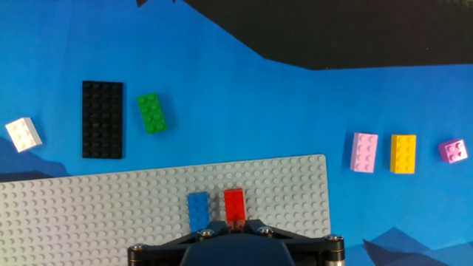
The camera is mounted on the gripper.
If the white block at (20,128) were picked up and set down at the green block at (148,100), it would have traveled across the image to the right.
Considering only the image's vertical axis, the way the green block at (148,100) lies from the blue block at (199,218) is up.
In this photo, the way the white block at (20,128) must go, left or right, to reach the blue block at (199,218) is right.
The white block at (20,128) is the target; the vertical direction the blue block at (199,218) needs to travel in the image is up.
